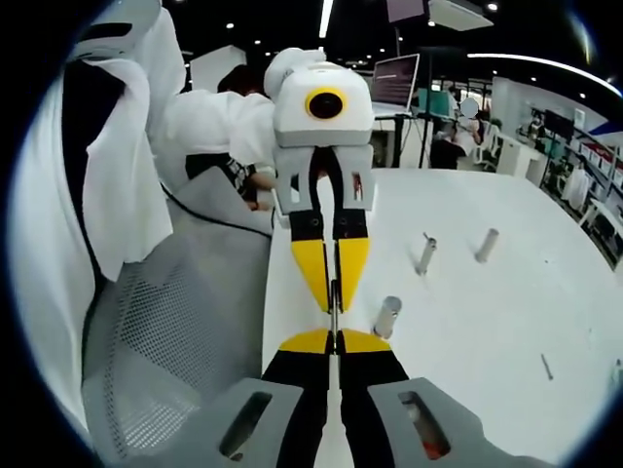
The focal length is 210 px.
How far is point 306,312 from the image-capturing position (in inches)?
9.98

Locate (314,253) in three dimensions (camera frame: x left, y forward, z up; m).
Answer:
(0.006, 0.132, -0.010)

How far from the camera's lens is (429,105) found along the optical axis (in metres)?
1.398

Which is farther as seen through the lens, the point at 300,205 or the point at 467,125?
the point at 467,125

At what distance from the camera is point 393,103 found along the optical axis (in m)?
0.644

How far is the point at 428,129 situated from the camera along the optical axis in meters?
1.735

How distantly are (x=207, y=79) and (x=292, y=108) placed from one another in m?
4.710

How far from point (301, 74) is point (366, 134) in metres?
0.068

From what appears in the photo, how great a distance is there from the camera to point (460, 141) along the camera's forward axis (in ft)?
5.871

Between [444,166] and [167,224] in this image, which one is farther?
[444,166]

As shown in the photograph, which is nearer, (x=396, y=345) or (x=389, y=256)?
(x=396, y=345)

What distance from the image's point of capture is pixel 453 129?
1.858 metres

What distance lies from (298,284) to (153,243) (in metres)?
0.201

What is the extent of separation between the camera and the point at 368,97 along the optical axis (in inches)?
4.56

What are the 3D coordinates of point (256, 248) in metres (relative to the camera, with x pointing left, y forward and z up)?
(0.116, 0.341, -0.016)

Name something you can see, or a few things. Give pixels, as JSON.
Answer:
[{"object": "mesh chair", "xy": [175, 331]}]

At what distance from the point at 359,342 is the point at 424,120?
205.8 centimetres

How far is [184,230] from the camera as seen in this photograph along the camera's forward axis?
8.72 inches
